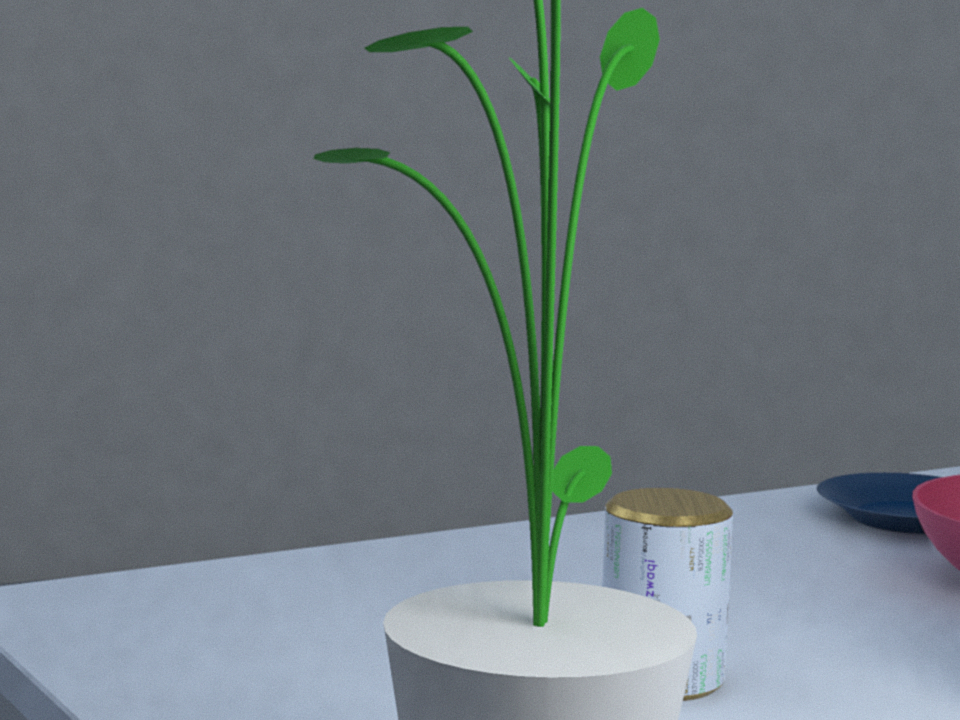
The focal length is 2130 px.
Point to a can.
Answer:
[676,566]

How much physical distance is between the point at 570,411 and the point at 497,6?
2.892ft

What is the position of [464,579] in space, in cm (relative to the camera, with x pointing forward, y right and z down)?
(145.6, -1.1, 15.0)

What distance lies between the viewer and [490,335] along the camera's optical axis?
448.9 centimetres

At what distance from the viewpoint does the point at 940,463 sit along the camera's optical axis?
16.453 feet

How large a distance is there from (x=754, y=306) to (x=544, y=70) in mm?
3880

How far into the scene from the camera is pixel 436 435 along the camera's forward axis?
176.44 inches

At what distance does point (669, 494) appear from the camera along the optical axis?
1.255 m

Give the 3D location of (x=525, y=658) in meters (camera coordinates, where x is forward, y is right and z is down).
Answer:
(0.905, 0.019, 0.127)

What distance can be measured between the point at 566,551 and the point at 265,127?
9.146 ft

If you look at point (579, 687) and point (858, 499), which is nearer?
point (579, 687)

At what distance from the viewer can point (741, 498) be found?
1.698 meters

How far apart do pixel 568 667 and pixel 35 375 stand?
3347mm

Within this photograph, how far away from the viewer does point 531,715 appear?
34.99 inches

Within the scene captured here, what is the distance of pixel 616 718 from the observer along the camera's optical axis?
898mm

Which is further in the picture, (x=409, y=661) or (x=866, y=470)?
(x=866, y=470)

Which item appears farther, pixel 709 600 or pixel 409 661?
pixel 709 600

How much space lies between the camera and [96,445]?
419.2cm
